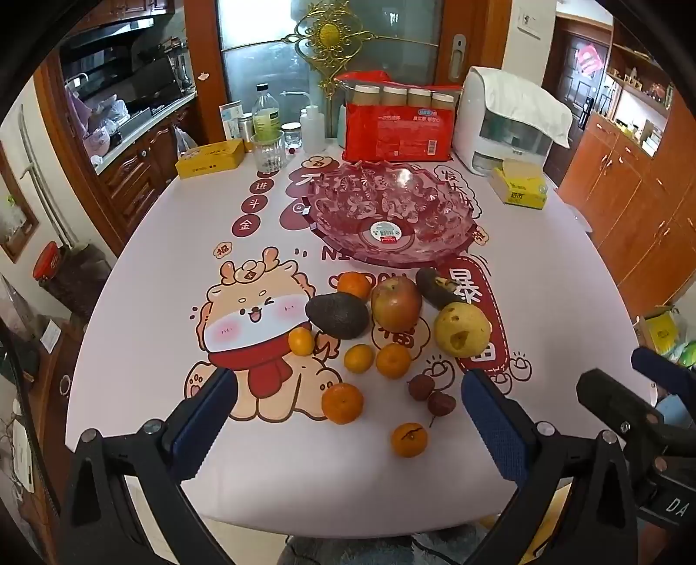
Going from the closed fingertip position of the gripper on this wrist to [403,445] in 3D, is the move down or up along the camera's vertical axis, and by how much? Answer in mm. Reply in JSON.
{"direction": "down", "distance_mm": 121}

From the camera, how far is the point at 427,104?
50.1cm

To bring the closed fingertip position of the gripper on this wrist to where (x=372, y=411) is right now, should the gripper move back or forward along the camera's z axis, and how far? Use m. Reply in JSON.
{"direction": "forward", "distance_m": 0.159}

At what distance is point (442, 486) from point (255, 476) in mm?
213

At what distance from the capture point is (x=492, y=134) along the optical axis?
0.492m

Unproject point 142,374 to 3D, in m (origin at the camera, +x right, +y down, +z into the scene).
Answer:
(-0.300, 0.117, 0.296)

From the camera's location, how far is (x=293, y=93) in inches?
23.93

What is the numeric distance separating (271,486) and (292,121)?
0.855 metres

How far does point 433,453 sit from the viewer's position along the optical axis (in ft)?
0.847

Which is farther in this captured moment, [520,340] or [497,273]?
[497,273]

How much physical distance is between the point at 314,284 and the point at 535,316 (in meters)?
0.365

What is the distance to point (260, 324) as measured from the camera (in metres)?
0.351

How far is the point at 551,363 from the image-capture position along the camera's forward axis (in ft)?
1.036

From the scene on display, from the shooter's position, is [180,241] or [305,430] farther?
[180,241]

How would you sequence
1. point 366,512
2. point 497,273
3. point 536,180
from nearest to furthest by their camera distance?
point 366,512 < point 497,273 < point 536,180

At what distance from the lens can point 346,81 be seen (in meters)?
0.445

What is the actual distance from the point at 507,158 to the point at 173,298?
2.504 feet

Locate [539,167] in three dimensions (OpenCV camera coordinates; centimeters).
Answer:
(49.9, -33.0, 49.7)

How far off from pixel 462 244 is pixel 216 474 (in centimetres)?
44.0

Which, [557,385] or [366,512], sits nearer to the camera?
[366,512]

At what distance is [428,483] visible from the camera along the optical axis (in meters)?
0.237

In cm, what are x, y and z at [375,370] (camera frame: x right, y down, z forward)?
(3.5, 9.2, 31.8)

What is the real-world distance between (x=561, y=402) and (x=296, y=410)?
38.0cm

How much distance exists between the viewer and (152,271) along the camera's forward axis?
1.321ft

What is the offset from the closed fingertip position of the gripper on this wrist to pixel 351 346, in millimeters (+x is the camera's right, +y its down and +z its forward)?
(7, 31, 205)

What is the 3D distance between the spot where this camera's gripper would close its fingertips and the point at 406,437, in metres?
0.170

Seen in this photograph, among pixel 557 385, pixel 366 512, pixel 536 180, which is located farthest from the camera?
pixel 536 180
